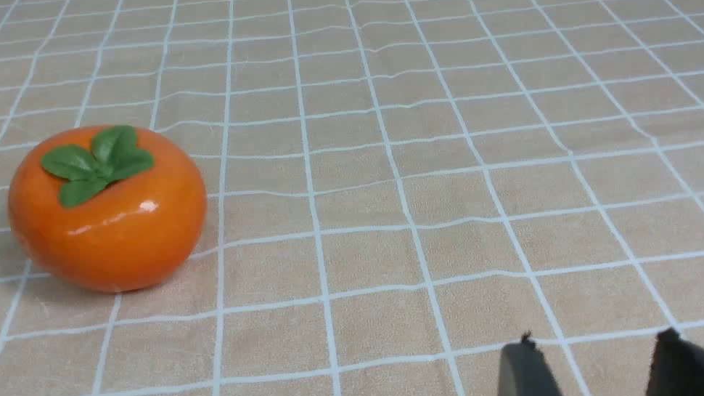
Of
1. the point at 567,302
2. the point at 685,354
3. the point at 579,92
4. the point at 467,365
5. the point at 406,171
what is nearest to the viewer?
the point at 685,354

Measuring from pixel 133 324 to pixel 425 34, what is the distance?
318 mm

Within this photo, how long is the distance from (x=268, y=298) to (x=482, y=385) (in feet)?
0.340

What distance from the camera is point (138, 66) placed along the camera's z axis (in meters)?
0.494

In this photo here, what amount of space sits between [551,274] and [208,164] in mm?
203

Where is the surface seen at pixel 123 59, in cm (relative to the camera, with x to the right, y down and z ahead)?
(-17.3, -10.5, 50.4)

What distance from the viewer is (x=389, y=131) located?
1.331ft

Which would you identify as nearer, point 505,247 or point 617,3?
point 505,247

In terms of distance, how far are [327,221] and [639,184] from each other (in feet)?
0.542

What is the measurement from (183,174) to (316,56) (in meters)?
0.218

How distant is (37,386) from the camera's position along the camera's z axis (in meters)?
0.270

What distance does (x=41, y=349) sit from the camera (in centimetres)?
28.5

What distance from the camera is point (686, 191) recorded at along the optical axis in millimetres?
346

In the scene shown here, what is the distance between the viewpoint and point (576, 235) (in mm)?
325

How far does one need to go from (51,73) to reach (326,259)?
300mm

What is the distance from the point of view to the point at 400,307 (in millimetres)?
294

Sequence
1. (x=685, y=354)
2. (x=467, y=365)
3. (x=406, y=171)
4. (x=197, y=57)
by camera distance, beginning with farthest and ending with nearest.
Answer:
1. (x=197, y=57)
2. (x=406, y=171)
3. (x=467, y=365)
4. (x=685, y=354)

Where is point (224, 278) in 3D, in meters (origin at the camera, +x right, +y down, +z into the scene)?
(-0.061, 0.039, 0.313)

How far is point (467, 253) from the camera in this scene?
1.046ft

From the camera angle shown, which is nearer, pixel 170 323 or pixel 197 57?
pixel 170 323

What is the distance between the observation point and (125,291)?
0.296 metres

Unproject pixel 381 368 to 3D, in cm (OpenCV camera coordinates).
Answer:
(1.2, 7.0, 26.9)

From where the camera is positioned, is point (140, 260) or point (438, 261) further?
point (438, 261)
